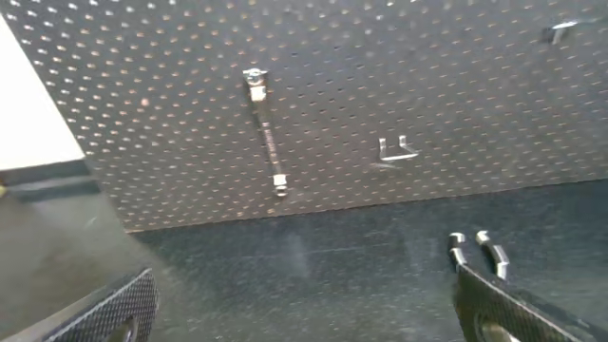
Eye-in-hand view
To aim directly at the pegboard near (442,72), the end effector must shift, in its own camera frame, up.
The fingertips would draw level with the pegboard after a forward move of 33.9 cm.
The sideways correction needed to align the end effector with the pegboard is 15.9 cm right.
